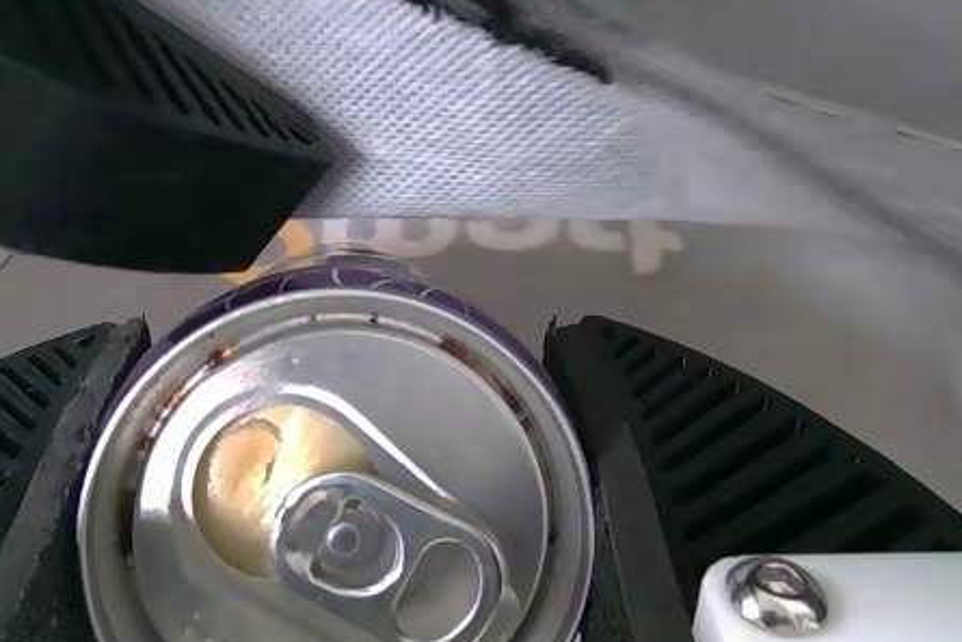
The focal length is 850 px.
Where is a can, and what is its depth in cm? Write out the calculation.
Pixel: (230, 636)
Edges: (102, 639), (562, 419)
Span in pixels = sqrt((562 - 102)^2 + (639 - 419)^2) = 510 px
Actual span: about 5.5 cm
Depth = focal length * actual span / span in pixels = 850 * 5.5 / 510 = 9.2 cm
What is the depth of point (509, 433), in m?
0.094
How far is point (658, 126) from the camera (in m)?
0.115
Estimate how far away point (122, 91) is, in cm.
9.4
